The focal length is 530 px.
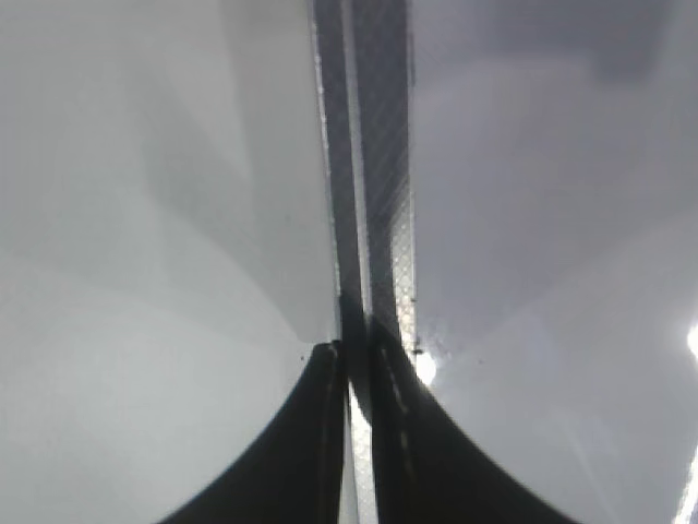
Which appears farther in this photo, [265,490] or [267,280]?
[267,280]

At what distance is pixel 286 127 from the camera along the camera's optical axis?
9.6 centimetres

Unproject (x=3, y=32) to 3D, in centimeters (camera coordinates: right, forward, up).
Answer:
(-5.3, 8.3, 3.3)

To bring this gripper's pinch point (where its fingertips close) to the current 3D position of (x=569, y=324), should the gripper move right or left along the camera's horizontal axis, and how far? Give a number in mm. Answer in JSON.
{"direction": "right", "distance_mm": 46}

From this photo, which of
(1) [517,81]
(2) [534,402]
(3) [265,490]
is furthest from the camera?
(2) [534,402]

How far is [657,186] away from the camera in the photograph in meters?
0.104

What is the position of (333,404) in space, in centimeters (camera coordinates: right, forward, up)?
(-0.3, 9.0, -2.7)

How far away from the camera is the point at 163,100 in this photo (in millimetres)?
92

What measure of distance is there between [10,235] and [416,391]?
3.08 inches

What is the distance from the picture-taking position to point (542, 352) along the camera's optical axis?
0.395 feet

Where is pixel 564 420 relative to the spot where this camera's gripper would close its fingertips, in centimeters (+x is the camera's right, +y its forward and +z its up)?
(4.9, 0.9, -1.1)

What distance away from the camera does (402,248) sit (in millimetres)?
107

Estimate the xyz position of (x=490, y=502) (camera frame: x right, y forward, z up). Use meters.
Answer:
(0.017, 0.065, -0.031)

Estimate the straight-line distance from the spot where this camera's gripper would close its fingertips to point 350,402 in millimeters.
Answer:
5

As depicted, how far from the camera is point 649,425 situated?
5.20 inches

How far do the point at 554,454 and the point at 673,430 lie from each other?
0.029 metres

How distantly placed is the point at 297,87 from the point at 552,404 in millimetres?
93

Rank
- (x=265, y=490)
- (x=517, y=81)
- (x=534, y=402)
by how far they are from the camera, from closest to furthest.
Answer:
(x=265, y=490)
(x=517, y=81)
(x=534, y=402)

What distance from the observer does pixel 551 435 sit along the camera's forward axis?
132 millimetres

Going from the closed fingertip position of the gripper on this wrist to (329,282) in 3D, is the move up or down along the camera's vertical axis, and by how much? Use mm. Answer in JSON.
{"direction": "up", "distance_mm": 24}

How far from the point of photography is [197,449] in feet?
0.414

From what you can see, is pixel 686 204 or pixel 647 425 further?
pixel 647 425

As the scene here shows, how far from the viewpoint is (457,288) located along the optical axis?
0.368 ft

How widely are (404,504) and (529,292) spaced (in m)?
0.063

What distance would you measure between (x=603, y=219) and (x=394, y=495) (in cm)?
7.0

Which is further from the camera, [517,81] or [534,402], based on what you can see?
[534,402]

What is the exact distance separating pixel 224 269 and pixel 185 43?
0.042 m
